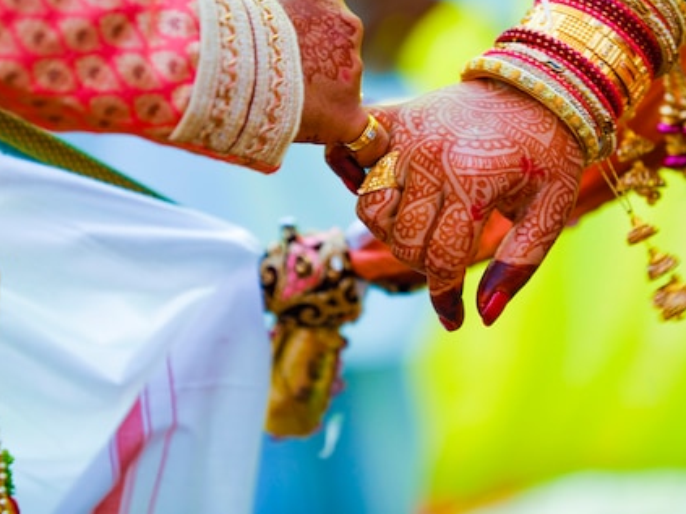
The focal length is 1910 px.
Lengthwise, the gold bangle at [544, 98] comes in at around 7 cm.
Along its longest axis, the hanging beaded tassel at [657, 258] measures 8 cm.
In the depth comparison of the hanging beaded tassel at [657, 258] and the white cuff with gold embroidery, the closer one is the white cuff with gold embroidery.
